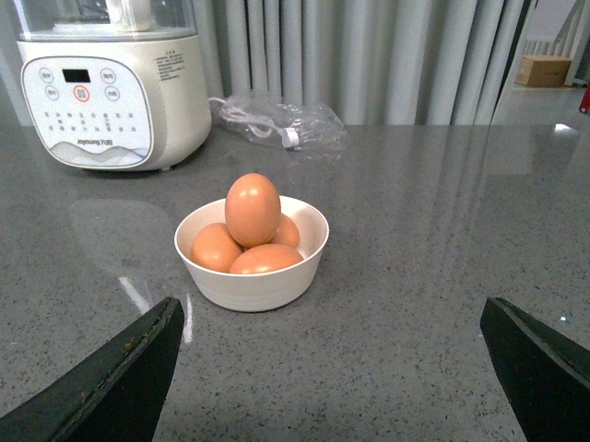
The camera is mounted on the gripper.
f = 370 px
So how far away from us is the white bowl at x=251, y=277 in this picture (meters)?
0.237 meters
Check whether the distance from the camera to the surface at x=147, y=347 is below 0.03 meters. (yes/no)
no
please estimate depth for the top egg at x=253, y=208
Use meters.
0.265 meters
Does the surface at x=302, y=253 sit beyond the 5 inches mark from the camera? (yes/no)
yes
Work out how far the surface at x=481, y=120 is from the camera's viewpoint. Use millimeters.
717 millimeters
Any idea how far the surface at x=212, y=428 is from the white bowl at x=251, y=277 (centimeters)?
8.8 centimeters
